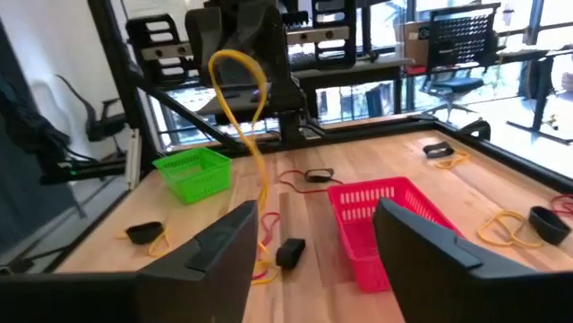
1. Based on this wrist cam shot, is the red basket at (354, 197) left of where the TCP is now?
No.
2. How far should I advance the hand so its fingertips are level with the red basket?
267 millimetres ahead.
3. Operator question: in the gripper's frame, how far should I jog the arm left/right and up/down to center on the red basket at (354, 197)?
Shift 75 millimetres to the right and 132 millimetres down.
